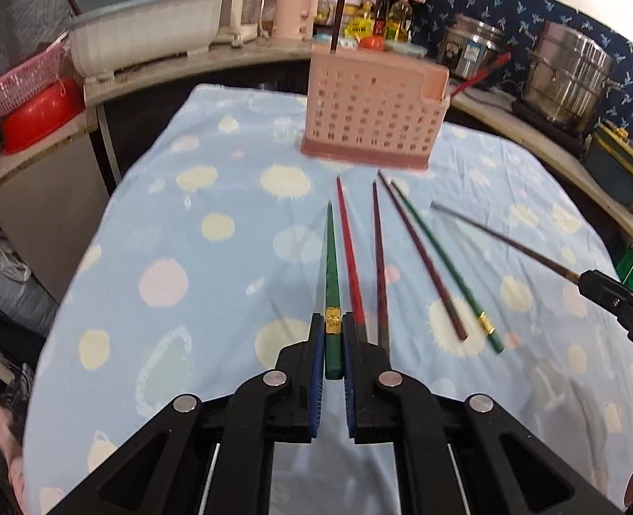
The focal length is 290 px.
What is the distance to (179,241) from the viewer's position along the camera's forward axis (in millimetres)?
258

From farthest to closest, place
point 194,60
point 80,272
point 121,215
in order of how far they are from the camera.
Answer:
point 194,60 → point 121,215 → point 80,272

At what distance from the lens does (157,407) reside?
15.7cm

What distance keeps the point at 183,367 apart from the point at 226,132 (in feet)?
1.154

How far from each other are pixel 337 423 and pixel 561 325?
0.261 metres

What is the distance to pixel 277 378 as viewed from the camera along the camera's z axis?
76 mm

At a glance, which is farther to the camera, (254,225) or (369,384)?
(254,225)

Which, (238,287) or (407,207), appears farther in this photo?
(407,207)

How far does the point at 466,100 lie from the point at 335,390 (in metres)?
0.817

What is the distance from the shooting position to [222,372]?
18.6cm

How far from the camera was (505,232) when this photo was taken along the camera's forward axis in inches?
12.48

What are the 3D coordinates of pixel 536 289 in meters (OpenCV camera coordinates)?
(0.245, 0.039, 0.263)

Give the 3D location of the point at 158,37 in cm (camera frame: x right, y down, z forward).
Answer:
(-37.8, -50.1, 46.6)

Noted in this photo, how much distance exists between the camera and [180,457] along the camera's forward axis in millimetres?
46

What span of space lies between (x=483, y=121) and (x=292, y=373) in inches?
31.20

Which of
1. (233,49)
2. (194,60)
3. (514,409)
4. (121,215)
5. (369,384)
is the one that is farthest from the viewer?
(233,49)

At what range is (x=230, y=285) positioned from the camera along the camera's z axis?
0.236m

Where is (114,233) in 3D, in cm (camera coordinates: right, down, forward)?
(-21.1, -2.2, 25.4)

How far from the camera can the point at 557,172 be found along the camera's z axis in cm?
53.6

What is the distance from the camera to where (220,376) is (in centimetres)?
18.3

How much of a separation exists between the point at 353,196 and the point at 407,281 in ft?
0.407

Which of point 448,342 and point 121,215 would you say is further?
point 121,215

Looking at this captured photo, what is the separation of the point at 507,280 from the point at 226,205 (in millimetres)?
314
